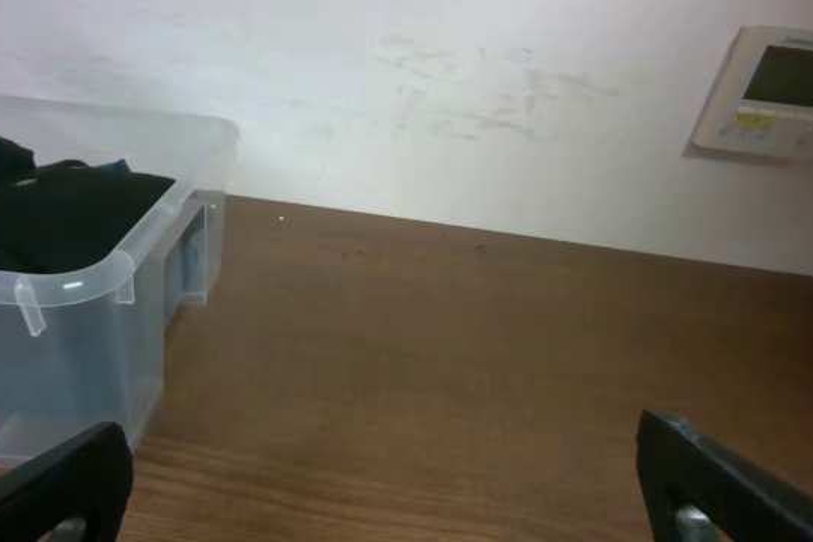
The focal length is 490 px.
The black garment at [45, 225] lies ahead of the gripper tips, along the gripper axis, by 17.5 centimeters.
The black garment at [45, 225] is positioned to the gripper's left.
